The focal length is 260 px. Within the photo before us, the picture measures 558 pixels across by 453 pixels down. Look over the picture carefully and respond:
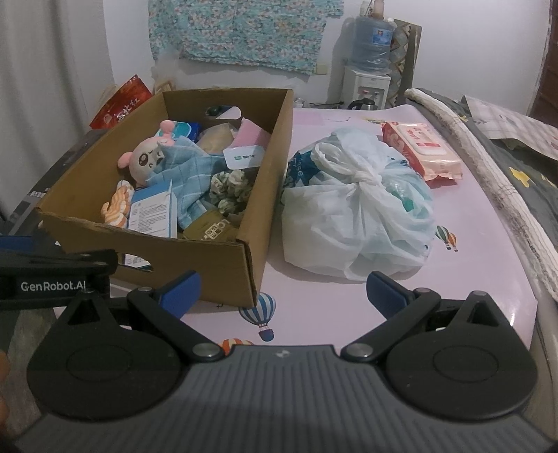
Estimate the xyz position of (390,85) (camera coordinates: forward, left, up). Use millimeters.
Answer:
(1662, -819, 998)

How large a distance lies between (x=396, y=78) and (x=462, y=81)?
2.382ft

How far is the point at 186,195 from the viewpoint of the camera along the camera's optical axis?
1.333ft

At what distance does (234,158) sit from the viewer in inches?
16.04

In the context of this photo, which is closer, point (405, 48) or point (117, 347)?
point (117, 347)

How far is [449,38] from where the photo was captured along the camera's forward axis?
1.416m

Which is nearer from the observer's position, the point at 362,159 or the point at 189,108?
the point at 362,159

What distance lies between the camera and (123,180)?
17.20 inches

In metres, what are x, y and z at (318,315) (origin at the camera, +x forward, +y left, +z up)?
(0.324, -0.049, -0.124)

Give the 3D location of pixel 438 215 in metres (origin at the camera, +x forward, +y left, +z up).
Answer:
(0.458, -0.313, 0.008)

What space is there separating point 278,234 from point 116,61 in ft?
5.381

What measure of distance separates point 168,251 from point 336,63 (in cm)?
189.8

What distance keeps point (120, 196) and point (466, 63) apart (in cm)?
255.6

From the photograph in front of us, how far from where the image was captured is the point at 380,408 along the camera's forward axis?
0.126 feet

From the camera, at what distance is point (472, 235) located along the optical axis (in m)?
0.421

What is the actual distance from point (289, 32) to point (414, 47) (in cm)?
94.7

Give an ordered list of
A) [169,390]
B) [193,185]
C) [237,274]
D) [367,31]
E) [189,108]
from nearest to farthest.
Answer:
[169,390] < [237,274] < [193,185] < [189,108] < [367,31]

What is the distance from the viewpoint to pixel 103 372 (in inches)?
1.65

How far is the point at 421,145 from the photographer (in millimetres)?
520

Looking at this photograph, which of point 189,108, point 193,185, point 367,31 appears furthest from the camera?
point 367,31

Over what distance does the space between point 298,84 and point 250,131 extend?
5.068 feet

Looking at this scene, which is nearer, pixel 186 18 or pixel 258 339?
pixel 258 339

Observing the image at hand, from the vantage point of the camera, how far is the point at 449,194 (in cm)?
49.5
